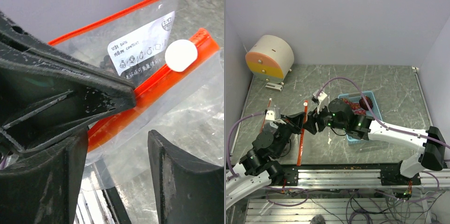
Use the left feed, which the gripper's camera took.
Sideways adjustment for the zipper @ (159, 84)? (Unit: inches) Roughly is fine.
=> Roughly 1 inch right for the zipper @ (159, 84).
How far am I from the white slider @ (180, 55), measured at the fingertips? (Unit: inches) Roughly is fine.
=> About 3 inches from the white slider @ (180, 55).
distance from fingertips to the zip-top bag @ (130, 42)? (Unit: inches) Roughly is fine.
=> Roughly 8 inches.
